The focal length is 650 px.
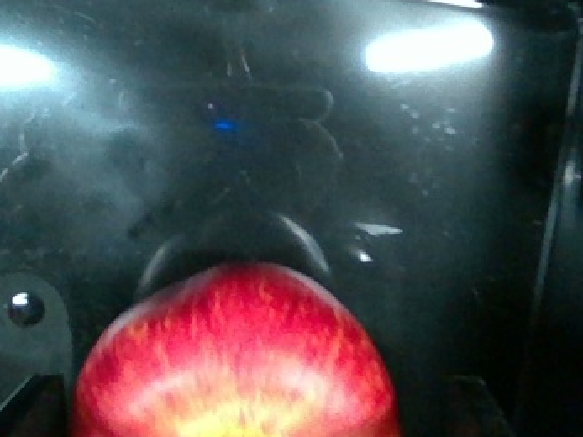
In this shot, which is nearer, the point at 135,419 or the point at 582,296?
the point at 135,419

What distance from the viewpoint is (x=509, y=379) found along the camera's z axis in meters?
0.201

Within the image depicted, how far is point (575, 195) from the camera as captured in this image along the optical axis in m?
0.186

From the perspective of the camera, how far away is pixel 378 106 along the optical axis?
0.606 feet

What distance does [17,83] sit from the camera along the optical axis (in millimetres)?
178

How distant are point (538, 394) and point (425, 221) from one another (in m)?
0.062

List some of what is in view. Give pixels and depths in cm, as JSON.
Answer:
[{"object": "apple", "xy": [237, 421], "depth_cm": 13.1}]

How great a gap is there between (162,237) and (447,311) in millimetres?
87

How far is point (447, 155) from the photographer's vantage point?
18.8 centimetres

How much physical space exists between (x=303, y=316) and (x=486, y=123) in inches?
3.42

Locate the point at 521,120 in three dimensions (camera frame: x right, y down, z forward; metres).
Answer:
(0.067, -0.029, 0.188)

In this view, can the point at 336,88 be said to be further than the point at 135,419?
Yes

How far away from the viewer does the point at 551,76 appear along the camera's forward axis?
0.186 metres

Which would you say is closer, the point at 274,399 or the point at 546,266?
the point at 274,399

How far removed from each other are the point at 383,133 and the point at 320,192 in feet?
0.082

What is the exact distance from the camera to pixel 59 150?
182mm

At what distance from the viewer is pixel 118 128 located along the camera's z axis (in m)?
0.182

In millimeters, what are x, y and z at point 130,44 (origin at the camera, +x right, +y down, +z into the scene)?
(-45, -48, 178)
